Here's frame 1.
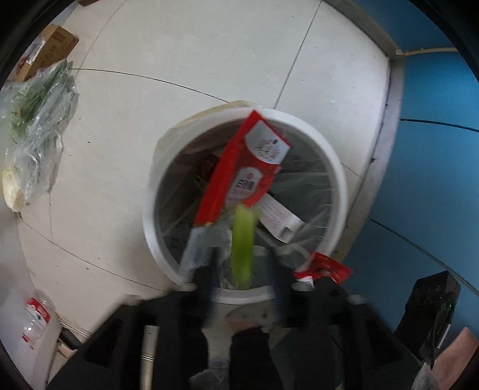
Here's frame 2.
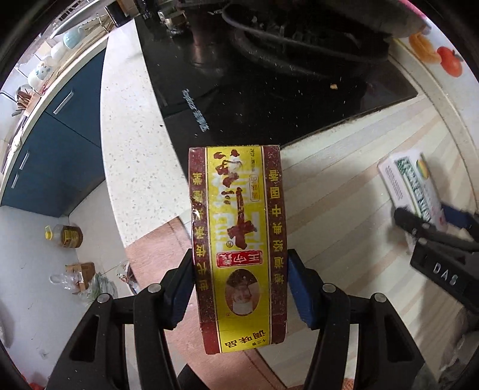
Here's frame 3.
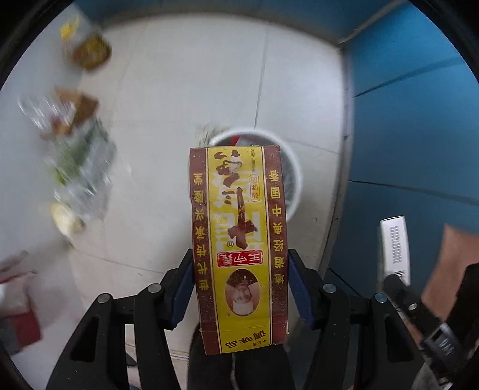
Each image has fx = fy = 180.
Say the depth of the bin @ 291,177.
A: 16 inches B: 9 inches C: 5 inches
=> A
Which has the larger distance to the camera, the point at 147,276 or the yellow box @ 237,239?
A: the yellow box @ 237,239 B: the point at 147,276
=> B
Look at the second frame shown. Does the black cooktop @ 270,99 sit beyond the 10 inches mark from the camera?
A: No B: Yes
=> A
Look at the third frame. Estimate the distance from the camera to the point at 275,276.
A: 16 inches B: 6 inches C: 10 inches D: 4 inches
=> D
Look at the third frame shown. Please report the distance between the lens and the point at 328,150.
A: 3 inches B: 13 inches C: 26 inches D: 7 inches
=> C
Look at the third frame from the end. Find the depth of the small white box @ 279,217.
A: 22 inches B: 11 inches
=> B
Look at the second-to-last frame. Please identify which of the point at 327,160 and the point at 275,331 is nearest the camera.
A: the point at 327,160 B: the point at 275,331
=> B
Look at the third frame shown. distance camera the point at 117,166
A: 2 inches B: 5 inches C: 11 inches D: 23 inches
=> D
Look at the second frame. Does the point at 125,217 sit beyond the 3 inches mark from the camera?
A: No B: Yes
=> B
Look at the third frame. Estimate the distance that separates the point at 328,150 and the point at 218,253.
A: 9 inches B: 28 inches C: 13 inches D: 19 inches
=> B
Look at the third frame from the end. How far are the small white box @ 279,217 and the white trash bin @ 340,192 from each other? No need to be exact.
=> 4 inches
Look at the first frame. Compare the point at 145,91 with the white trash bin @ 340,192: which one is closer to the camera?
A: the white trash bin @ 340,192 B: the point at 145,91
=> A
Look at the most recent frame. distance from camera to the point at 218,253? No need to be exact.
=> 4 inches
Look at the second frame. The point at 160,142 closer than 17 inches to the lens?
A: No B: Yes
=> B
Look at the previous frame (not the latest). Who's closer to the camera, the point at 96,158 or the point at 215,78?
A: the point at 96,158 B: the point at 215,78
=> B
